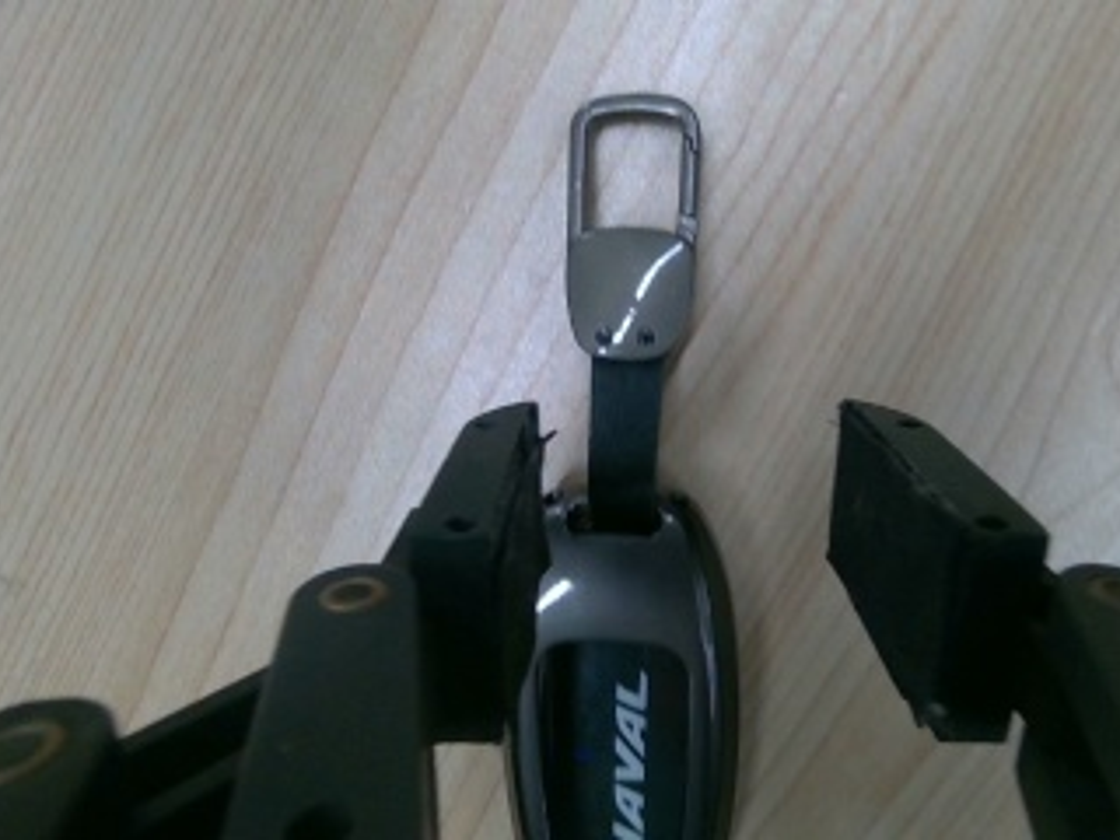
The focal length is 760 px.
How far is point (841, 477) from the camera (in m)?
0.101
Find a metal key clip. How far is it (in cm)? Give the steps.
Pixel: (631, 264)
Edges: (568, 227), (694, 227)
Apparent size = 694 − 568 = 126 px
True size ≈ 2.0 cm
Distance = focal length × true size ÷ apparent size = 760 × 2.0 ÷ 126 = 12.1 cm
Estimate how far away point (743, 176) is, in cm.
12.5
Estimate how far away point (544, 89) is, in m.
0.126
